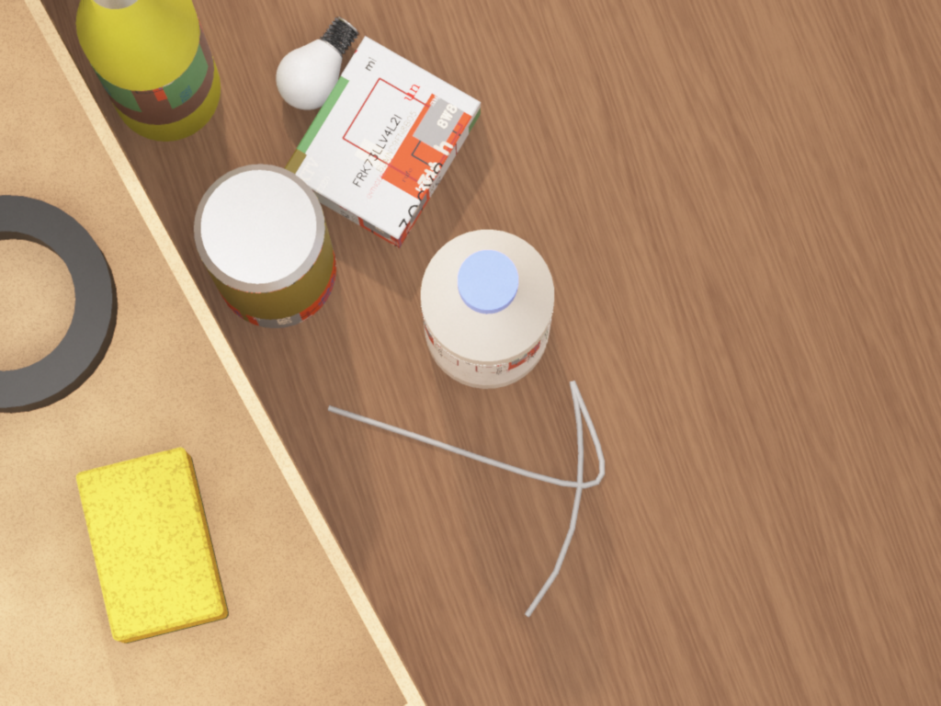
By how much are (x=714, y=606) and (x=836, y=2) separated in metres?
0.342

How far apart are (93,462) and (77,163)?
166mm

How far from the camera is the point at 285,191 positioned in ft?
4.531

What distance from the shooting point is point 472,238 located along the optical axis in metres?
1.390

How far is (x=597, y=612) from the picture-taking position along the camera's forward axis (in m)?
1.471

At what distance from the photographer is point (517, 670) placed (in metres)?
1.466

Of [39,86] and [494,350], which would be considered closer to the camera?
[494,350]

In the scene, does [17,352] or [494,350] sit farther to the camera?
[17,352]

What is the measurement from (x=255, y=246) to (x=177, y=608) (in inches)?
7.85

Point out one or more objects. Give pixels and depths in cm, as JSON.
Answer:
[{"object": "bottle", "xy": [487, 308], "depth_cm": 134.6}]

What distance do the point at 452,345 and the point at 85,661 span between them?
0.271m

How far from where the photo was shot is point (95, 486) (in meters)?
1.441

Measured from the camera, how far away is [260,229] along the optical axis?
1378mm

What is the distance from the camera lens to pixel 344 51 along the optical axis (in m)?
1.497

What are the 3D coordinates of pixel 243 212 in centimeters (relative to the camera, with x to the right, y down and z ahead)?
(-11.4, -7.0, 137.9)

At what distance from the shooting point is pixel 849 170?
4.942 ft

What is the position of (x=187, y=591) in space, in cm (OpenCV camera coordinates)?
(-14.8, 12.5, 143.3)

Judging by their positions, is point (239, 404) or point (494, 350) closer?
point (494, 350)
